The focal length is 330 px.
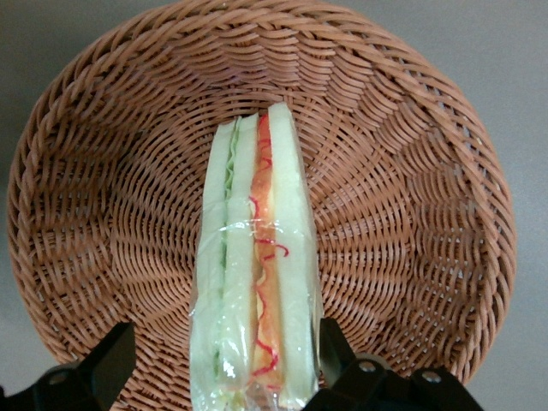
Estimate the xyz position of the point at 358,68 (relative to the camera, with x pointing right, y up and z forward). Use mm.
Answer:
(41, 71, 166)

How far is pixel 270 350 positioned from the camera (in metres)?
0.126

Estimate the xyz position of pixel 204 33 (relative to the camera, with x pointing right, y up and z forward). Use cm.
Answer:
(-3.6, 8.8, 16.5)

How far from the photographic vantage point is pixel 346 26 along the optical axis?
6.06 inches

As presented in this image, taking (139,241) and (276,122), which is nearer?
(276,122)

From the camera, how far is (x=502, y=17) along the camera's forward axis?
0.643ft

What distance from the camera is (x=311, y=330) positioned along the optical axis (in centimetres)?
13.2

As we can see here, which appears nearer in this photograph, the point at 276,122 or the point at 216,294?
the point at 216,294

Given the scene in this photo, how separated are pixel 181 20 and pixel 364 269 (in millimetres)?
181

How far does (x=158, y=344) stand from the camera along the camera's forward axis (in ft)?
0.848

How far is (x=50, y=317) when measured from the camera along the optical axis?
219mm

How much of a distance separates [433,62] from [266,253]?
16.3 centimetres

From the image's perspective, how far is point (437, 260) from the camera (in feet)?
0.680

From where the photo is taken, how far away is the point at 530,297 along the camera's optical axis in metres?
0.240

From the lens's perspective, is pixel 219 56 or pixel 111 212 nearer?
pixel 219 56

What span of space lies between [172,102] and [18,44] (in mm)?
118

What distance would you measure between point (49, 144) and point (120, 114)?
0.042 m

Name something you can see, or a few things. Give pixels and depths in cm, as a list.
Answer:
- sandwich (257,282): 13.6 cm
